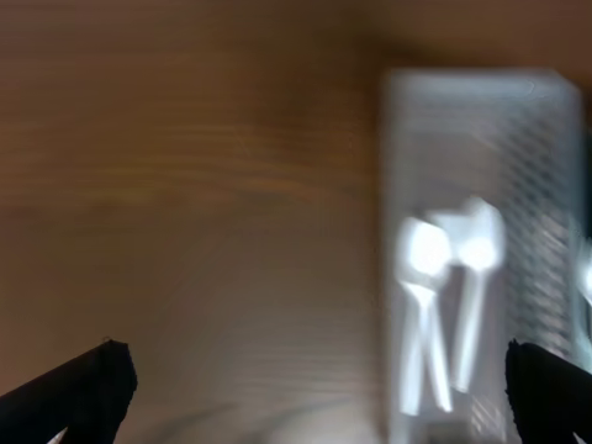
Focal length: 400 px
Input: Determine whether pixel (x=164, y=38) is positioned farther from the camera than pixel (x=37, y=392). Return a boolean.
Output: true
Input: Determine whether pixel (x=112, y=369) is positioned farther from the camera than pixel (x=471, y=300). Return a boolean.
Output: false
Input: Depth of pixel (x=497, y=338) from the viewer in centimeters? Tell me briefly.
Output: Approximately 35.4 cm.
